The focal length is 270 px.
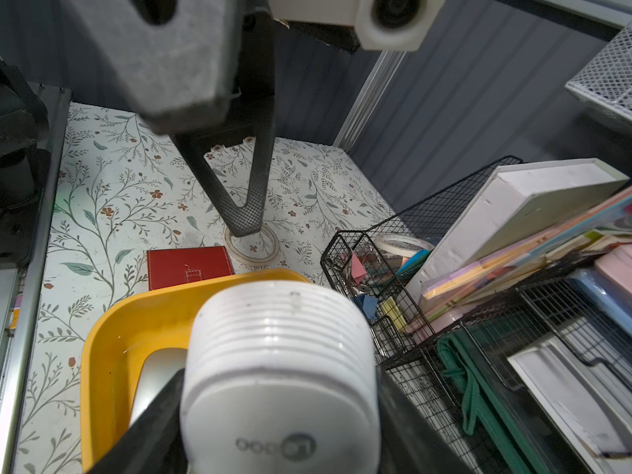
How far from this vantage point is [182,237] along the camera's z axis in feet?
1.221

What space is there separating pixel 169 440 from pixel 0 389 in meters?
0.272

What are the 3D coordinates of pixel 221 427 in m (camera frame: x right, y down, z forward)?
(-0.023, 0.042, 0.062)

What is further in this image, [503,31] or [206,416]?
[503,31]

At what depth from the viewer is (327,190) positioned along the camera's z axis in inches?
25.37

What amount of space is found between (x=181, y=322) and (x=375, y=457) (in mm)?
275

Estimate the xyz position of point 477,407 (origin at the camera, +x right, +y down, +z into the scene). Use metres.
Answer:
(0.157, 0.157, 0.287)

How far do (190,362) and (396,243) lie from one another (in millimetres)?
429

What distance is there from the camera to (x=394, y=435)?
75 millimetres

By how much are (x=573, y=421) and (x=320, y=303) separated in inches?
12.03

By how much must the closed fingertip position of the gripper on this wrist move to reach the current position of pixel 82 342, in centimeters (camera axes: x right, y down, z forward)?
(-22.3, 5.0, 14.6)

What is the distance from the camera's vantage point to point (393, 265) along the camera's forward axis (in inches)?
17.40

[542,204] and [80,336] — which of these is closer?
[80,336]

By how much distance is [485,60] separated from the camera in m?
0.598

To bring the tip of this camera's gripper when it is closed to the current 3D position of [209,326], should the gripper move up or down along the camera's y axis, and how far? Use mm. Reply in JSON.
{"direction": "up", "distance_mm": 26}

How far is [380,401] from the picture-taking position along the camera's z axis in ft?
0.269

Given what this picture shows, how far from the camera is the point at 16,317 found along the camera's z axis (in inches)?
9.08

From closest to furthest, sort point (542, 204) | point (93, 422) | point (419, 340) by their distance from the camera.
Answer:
point (93, 422), point (542, 204), point (419, 340)

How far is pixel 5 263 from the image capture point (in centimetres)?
24.1

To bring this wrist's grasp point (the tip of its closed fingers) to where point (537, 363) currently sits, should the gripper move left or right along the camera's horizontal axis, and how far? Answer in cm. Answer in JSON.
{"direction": "right", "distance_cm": 20.8}

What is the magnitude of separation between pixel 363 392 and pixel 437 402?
0.398 meters

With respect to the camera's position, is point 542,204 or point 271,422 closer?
point 271,422

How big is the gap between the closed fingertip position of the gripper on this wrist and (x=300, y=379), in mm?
39

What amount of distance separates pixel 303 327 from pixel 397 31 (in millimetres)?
124

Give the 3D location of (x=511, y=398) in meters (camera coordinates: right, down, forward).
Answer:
(0.200, 0.156, 0.306)

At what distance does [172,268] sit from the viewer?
1.029 feet

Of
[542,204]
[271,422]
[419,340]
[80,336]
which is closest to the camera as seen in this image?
[271,422]
